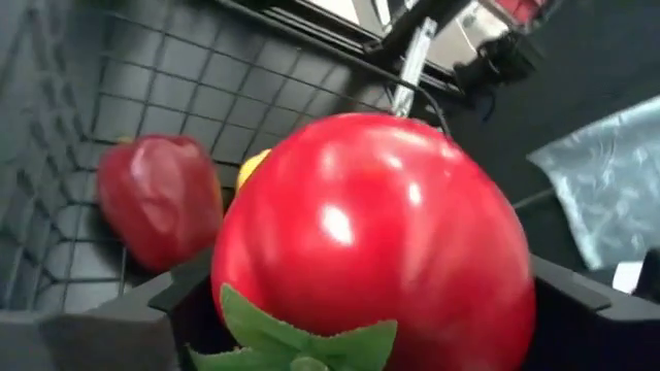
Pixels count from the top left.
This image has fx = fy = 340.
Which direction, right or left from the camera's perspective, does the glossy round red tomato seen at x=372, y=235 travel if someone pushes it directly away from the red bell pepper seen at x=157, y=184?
right
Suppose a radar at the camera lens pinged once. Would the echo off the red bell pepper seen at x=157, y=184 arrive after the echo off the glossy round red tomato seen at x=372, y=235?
yes
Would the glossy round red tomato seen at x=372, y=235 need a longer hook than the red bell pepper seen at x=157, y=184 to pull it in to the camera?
no
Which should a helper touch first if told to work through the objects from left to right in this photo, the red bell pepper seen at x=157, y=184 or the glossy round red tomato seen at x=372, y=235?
the red bell pepper
